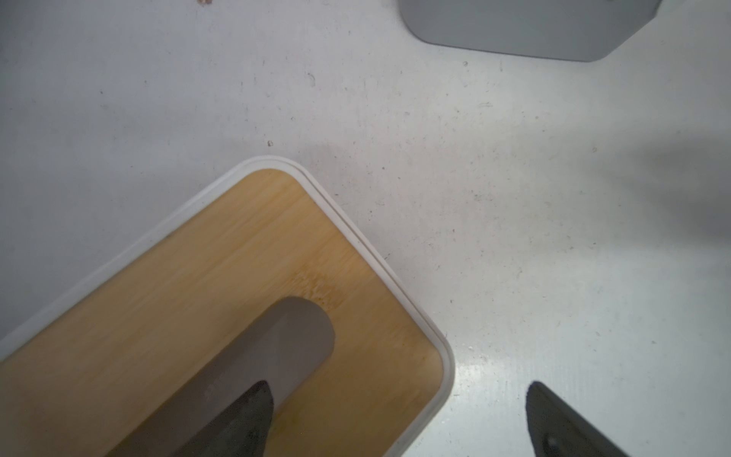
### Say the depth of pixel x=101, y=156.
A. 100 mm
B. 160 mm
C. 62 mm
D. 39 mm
B

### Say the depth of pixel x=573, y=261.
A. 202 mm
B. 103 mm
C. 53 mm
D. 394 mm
A

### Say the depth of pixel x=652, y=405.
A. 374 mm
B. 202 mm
B

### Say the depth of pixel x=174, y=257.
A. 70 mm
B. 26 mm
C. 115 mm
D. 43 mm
C

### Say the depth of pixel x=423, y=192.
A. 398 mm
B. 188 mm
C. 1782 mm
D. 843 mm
B

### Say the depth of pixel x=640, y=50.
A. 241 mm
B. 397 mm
A

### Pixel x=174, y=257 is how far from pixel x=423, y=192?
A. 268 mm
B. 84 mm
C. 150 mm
C

